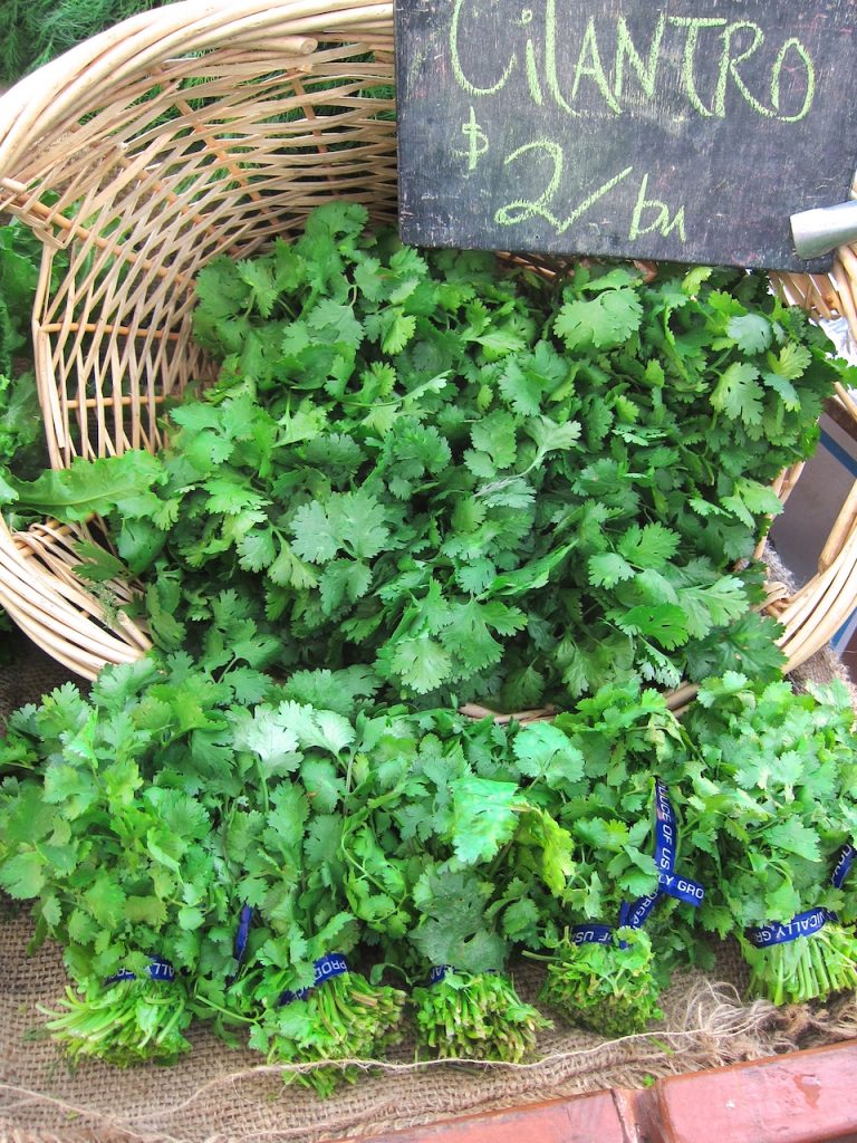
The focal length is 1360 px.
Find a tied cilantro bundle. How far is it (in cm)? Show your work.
Location: (609, 852)
Edges: (609, 691), (613, 1034)
Apparent span = sqrt((613 - 609)^2 + (1034 - 691)^2) = 343 px
Real span: about 22.8 cm
Distance from the camera = focal length * real span / apparent span = 1360 * 22.8 / 343 = 90.4 cm
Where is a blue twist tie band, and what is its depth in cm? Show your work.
Location: (663, 866)
Edges: (641, 927), (665, 784)
Apparent span = sqrt((665 - 641)^2 + (927 - 784)^2) = 145 px
Real span: about 9.6 cm
Distance from the camera = focal length * real span / apparent span = 1360 * 9.6 / 145 = 90.0 cm
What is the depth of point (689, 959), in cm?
96.4
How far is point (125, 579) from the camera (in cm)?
102.9
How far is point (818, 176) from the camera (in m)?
1.011
